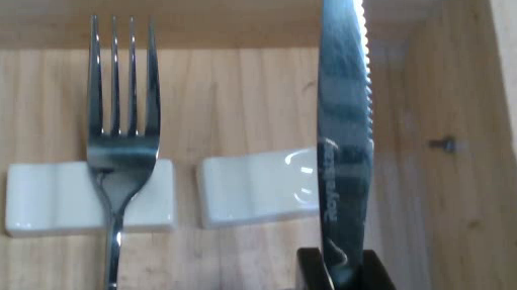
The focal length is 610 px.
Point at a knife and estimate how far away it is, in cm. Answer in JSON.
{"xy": [345, 124], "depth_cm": 16.6}
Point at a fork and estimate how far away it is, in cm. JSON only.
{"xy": [121, 145], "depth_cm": 27.5}
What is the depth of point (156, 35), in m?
0.297
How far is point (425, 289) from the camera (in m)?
0.295
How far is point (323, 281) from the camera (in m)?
0.159
